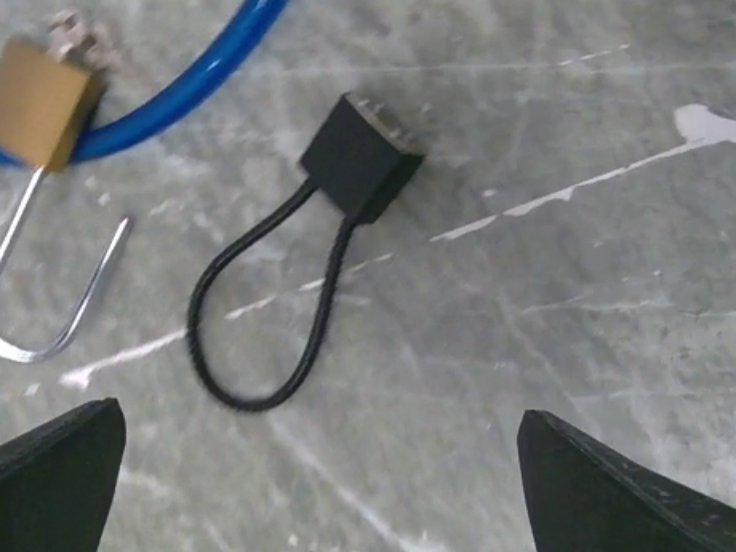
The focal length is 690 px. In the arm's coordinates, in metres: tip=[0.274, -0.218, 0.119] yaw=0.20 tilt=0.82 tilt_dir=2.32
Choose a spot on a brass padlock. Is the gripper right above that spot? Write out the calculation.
Brass padlock: pixel (47, 90)
Spot straight below the gripper: (484, 336)
Gap right in the image ≈ -0.188 m
Gap up in the image ≈ 0.089 m
Image right, in the arm's axes = (cos(yaw), sin(yaw)) = (cos(0.20), sin(0.20)) = (0.980, 0.199)
Image up, in the arm's axes = (-sin(yaw), cos(yaw)) = (-0.199, 0.980)
Move = gap right × image right + gap up × image up = -0.188 × (0.980, 0.199) + 0.089 × (-0.199, 0.980) = (-0.202, 0.050) m
New position = tip + move = (0.274, -0.218) + (-0.202, 0.050) = (0.072, -0.168) m
Length of the move = √((-0.202)² + 0.050²) = 0.208 m
Lined up (within 0.02 m)? 0.208 ≥ 0.02, so no
